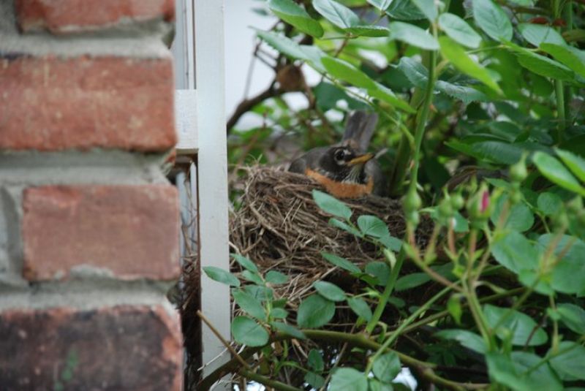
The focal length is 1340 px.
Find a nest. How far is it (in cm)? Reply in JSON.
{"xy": [303, 230], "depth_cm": 120.6}
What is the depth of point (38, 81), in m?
0.690
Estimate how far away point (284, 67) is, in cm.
137.9
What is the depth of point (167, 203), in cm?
70.0
